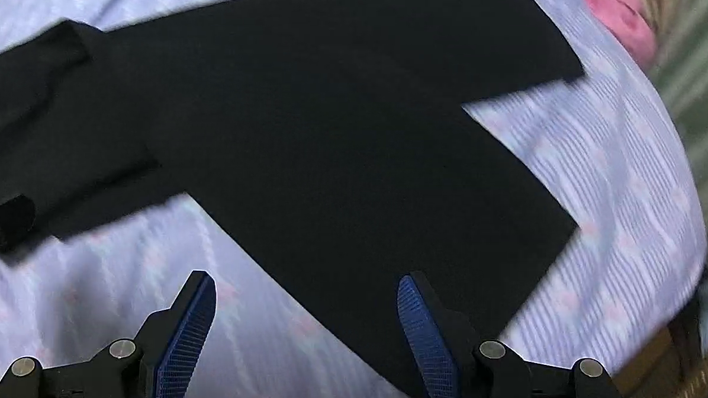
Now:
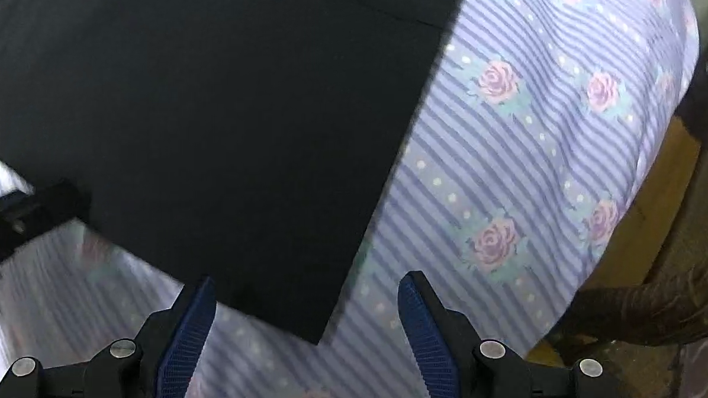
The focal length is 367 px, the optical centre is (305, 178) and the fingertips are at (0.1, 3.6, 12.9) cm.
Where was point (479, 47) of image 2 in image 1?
[566, 277]
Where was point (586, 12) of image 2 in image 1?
[630, 260]
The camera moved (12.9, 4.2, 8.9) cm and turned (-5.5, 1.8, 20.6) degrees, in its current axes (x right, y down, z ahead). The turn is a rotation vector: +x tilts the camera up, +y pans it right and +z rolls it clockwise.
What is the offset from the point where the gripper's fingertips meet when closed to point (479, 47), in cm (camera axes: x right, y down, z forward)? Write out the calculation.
In image 1: (566, 277)
Lens distortion: too large to triangulate
Estimated depth ≈ 14.9 cm
Right of the camera ≈ 8.1 cm
Down from the camera ≈ -6.1 cm
From the fingertips = (right, down, depth) - fingertips = (8.1, -6.1, 14.9) - (0.1, 3.6, 12.9) = (8.0, -9.7, 2.0) cm
Between the fingers? no
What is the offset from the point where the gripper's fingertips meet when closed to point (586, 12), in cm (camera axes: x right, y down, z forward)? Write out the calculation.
In image 1: (630, 260)
Lens distortion: too large to triangulate
Estimated depth ≈ 14.9 cm
Right of the camera ≈ 16.2 cm
Down from the camera ≈ -9.6 cm
From the fingertips = (right, down, depth) - fingertips = (16.2, -9.6, 14.9) - (0.1, 3.6, 12.9) = (16.1, -13.2, 2.0) cm
Between the fingers? no
